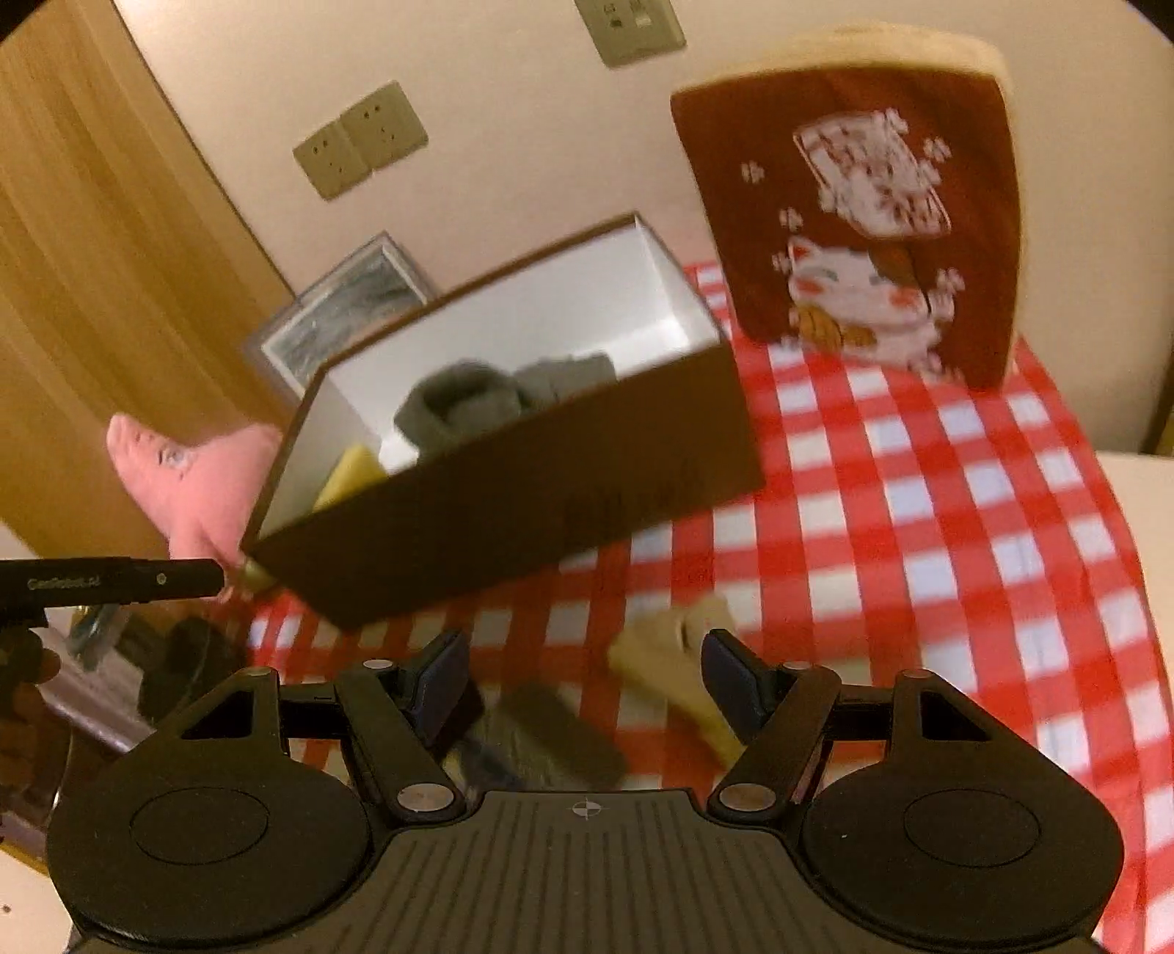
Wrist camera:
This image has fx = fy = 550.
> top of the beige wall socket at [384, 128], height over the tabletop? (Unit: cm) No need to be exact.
~32 cm
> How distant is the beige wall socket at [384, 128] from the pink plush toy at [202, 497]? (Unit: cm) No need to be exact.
~44 cm
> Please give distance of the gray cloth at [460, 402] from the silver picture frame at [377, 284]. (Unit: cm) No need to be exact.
~30 cm
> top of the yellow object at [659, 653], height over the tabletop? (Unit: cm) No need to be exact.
~3 cm
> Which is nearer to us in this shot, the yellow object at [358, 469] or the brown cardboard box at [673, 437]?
The brown cardboard box
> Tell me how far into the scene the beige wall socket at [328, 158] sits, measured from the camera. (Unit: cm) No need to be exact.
~51 cm
